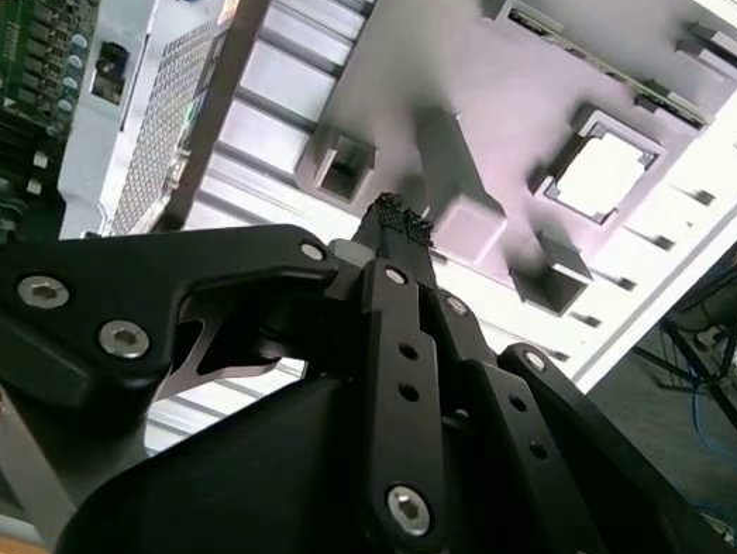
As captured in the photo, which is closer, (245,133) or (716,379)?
(245,133)

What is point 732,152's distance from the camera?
372 mm

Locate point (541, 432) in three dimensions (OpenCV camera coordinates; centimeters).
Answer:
(2.8, 2.5, 9.0)

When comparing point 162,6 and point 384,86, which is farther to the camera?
point 384,86

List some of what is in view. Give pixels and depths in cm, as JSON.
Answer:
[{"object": "cpu", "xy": [598, 171], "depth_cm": 35.7}]

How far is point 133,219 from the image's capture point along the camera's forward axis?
28.3 cm

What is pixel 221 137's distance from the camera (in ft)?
1.204

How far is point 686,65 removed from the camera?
33.6 centimetres

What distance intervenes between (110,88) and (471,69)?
0.223 m

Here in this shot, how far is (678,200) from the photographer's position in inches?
15.38

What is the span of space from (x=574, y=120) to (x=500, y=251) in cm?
10.1

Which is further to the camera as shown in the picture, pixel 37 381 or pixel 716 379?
pixel 716 379

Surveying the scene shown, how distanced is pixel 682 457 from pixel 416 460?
199.2 cm

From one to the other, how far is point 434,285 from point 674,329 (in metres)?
1.332

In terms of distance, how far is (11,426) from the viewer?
0.227ft

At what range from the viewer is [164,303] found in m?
0.081

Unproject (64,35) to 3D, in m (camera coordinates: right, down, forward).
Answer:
(-0.176, -0.140, 0.314)

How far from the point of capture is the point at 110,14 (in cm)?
17.3
